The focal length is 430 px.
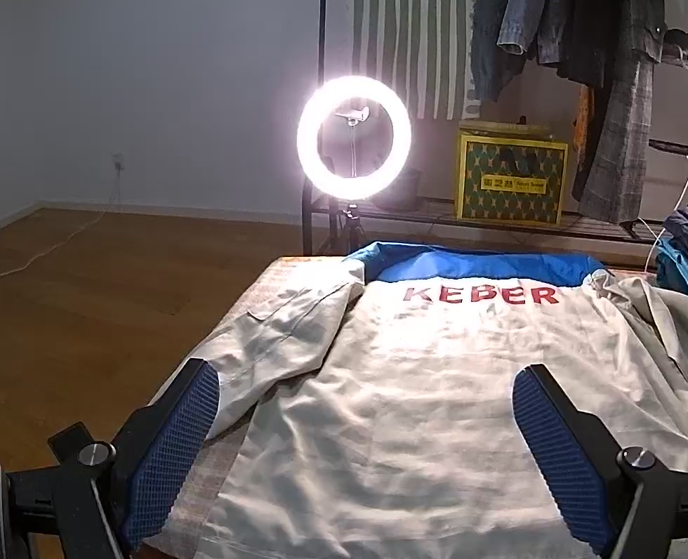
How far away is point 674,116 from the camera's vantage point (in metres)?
1.235

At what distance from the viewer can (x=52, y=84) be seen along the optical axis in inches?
66.25

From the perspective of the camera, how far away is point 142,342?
1.140m

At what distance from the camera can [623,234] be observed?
126.5cm

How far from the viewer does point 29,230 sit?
1773 mm

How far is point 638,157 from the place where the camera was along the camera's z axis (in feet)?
3.396

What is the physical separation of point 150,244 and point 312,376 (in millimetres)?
1411

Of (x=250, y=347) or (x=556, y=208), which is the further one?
(x=556, y=208)

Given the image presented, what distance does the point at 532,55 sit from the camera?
3.250 ft

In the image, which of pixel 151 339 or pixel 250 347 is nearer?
pixel 250 347

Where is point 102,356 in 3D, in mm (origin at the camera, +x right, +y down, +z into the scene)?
(-673, 222, 1065)

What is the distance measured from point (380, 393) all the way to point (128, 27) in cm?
189.7

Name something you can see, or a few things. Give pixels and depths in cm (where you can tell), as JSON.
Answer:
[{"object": "yellow box", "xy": [511, 179], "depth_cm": 122.2}, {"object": "beige jacket", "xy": [416, 411], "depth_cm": 48.3}, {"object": "ring light", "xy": [353, 133]}]

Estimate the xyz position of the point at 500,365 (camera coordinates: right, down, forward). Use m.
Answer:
(0.208, 0.117, 0.546)

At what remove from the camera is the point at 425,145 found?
1357 millimetres

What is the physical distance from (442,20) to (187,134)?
1159 mm

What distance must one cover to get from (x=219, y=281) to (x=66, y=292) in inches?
23.09

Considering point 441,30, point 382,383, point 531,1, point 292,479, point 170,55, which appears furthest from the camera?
point 170,55
